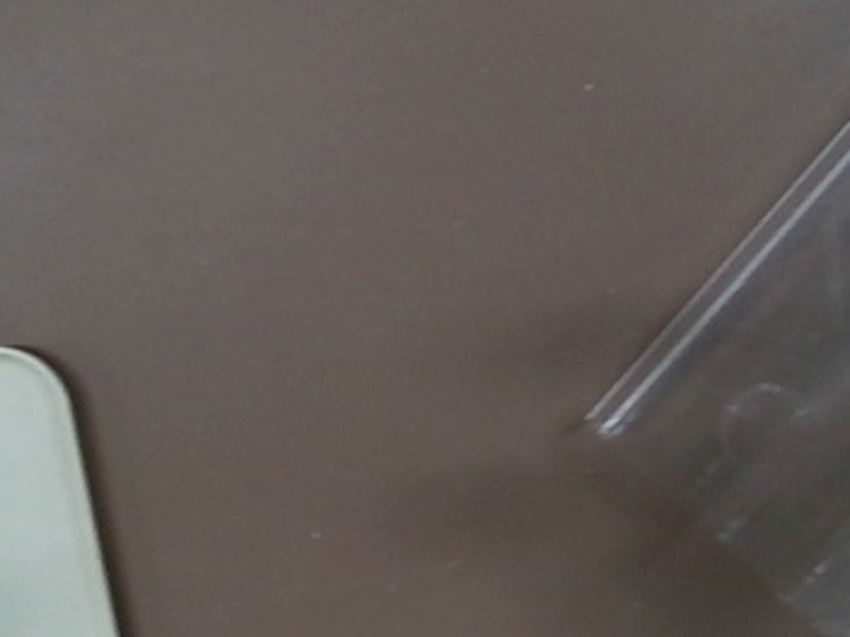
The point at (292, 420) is 0.0 centimeters above the table.
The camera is 44.5 centimeters above the table.
